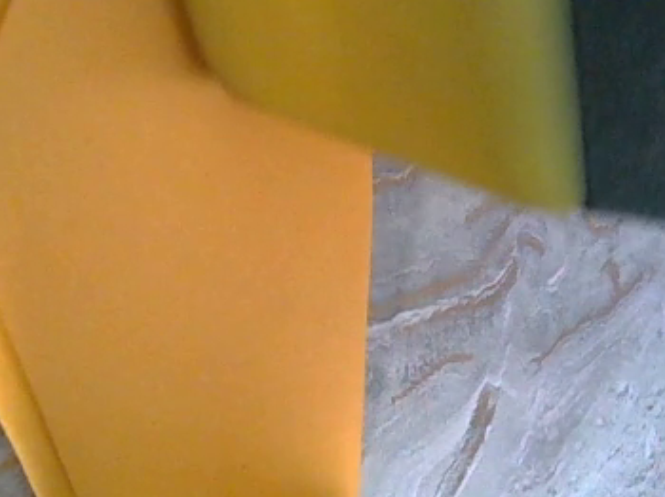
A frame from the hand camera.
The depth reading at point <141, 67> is 0.070 m.
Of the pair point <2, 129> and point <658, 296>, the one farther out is point <658, 296>.
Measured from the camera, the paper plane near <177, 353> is 0.075 m away.
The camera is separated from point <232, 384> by 0.080 m.
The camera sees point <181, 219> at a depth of 0.074 m.
